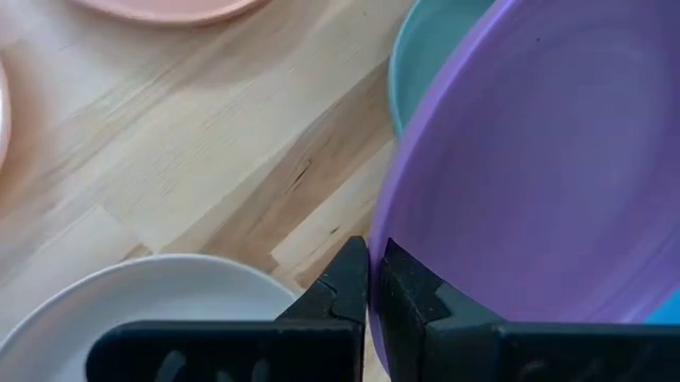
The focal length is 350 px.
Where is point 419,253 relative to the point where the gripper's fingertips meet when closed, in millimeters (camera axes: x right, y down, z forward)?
(15, 0, 2)

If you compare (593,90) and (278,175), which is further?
(278,175)

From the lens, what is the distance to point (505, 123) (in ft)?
0.350

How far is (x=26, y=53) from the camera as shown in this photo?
184 mm

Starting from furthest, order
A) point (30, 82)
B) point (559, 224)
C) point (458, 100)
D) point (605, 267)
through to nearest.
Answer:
point (30, 82)
point (605, 267)
point (559, 224)
point (458, 100)

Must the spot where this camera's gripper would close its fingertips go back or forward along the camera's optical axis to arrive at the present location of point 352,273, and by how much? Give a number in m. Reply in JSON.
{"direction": "back", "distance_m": 0.032}

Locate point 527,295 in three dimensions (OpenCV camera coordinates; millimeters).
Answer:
(80, 44, 147)

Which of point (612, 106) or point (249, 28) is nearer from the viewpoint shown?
point (612, 106)

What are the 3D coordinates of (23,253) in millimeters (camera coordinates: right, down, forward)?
(-170, 32, 182)

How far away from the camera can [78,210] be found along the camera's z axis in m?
0.189

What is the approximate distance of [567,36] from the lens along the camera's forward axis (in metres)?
0.101

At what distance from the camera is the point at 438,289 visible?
0.071 m

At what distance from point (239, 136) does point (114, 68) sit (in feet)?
0.257

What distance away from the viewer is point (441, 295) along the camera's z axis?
0.068 metres

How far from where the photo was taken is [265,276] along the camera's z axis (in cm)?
20.3

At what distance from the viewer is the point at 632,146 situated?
0.443 ft

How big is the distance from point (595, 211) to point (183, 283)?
21.3 cm

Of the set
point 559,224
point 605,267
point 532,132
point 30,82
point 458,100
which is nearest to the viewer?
point 458,100

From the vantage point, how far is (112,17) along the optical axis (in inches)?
7.68

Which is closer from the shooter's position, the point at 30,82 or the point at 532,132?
the point at 532,132

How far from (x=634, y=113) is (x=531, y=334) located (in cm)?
13.7

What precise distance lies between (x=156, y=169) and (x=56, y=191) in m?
0.052

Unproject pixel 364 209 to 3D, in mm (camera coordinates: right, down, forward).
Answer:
(16, 11, 235)

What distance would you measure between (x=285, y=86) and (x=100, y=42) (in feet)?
0.348

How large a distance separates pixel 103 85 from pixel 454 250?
0.678ft

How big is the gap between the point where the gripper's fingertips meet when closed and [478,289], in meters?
0.052

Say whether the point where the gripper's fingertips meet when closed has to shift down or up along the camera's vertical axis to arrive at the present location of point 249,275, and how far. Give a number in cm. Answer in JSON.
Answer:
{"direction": "down", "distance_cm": 2.9}
